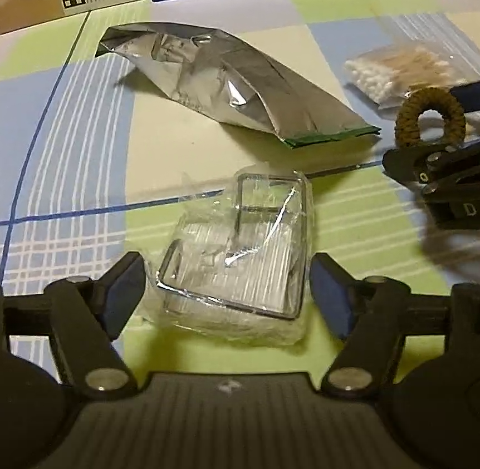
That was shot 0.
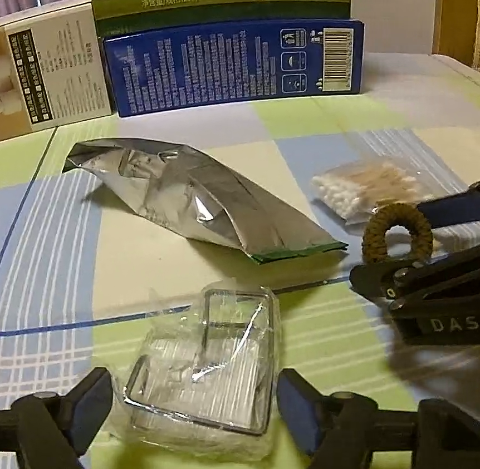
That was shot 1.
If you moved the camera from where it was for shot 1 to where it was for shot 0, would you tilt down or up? down
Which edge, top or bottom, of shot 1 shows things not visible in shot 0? top
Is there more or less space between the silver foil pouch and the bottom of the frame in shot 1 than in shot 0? less
